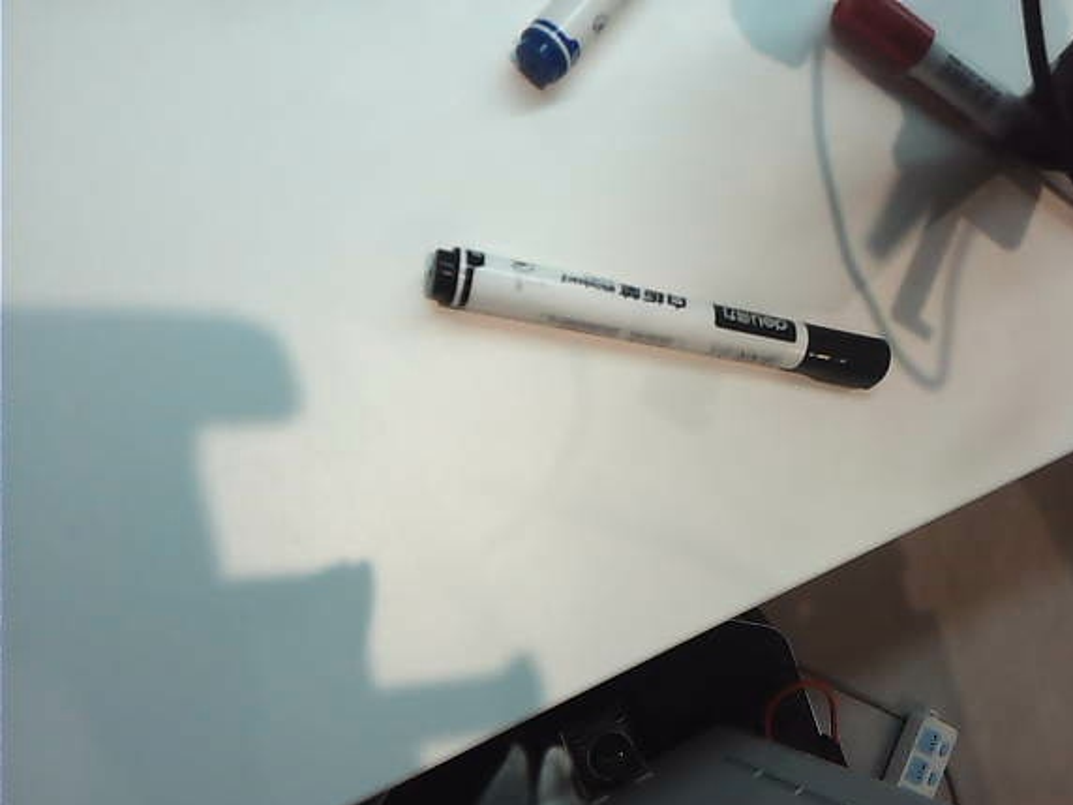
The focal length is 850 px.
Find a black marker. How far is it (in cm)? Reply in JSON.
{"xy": [464, 280], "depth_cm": 22.4}
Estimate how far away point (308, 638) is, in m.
0.221
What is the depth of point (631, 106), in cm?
25.5
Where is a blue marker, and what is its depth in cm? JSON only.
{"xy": [559, 32], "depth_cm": 23.4}
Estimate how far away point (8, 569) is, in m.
0.197
